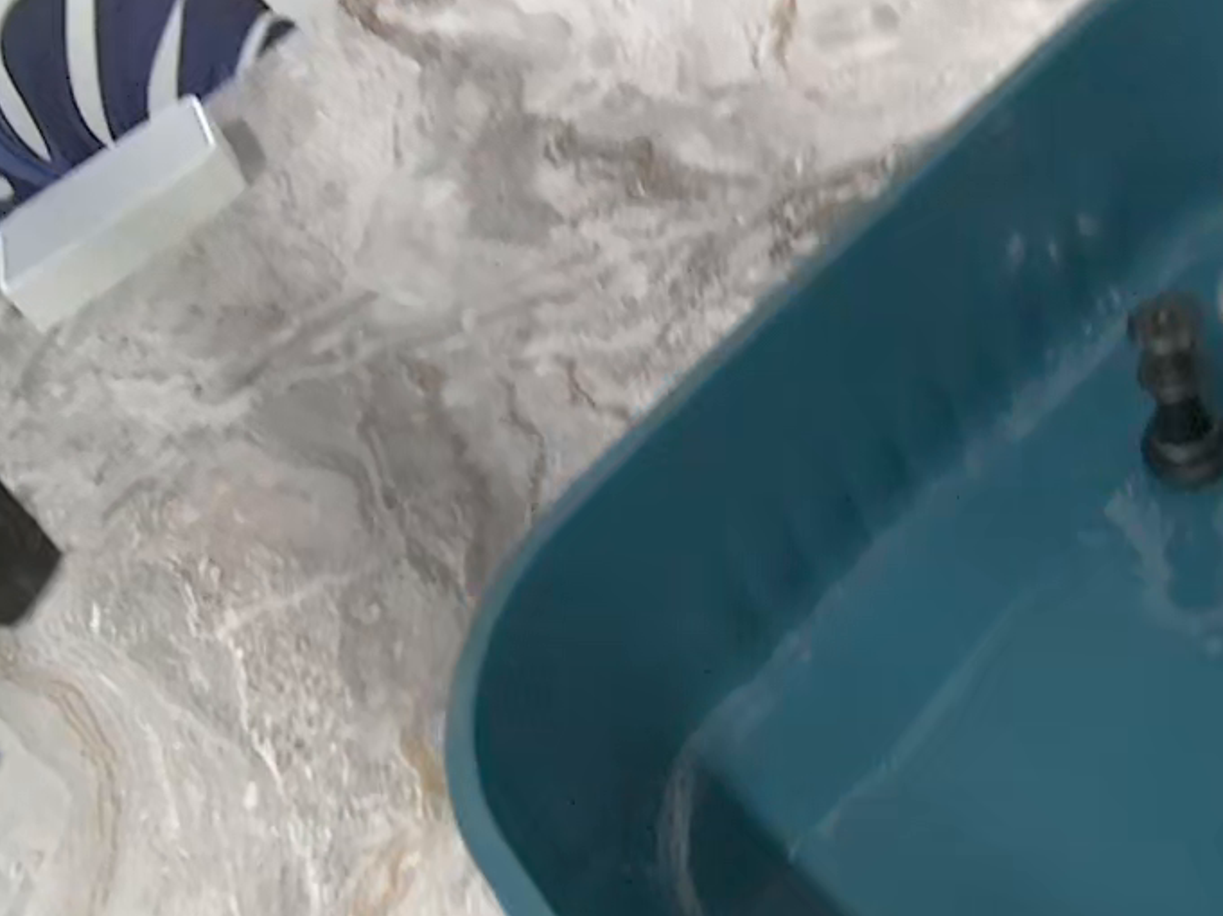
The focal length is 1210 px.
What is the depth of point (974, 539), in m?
0.26
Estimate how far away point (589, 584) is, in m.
0.23
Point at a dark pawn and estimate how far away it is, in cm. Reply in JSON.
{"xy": [1184, 437], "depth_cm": 24.6}
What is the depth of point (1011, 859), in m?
0.22
